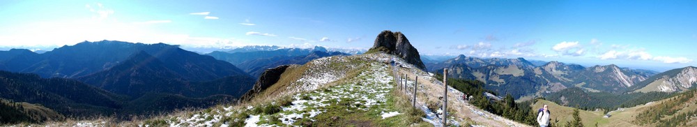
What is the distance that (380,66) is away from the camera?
5312 centimetres

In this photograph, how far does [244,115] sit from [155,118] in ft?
17.8

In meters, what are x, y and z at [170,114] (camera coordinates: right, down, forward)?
(-11.21, 3.23, 17.34)

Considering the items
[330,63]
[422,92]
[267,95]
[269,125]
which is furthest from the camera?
[330,63]

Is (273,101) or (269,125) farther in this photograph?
(273,101)

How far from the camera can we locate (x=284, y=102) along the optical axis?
18.5 m

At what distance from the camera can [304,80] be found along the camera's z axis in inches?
1836

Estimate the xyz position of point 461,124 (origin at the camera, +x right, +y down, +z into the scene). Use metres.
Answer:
(5.48, 2.97, 13.41)

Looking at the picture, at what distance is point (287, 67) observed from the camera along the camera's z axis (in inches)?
2736

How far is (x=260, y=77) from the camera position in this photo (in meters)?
65.6

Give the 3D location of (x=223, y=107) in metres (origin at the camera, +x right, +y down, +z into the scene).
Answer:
(-8.20, 2.90, 18.05)

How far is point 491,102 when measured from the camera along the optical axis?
61969 millimetres

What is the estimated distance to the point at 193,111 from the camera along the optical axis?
1708 cm

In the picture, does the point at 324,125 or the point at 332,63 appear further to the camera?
the point at 332,63

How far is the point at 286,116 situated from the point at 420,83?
71.9 feet

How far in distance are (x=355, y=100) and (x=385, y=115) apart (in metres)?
5.78

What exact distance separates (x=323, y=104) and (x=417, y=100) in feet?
22.9

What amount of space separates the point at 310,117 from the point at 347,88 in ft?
42.5

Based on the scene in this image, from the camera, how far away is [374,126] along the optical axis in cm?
1325

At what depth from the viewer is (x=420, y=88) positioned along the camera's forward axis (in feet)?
97.2

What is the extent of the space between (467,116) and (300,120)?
32.8ft

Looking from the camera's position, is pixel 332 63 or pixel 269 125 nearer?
pixel 269 125

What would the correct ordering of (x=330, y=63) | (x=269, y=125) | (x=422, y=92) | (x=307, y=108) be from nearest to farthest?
(x=269, y=125)
(x=307, y=108)
(x=422, y=92)
(x=330, y=63)
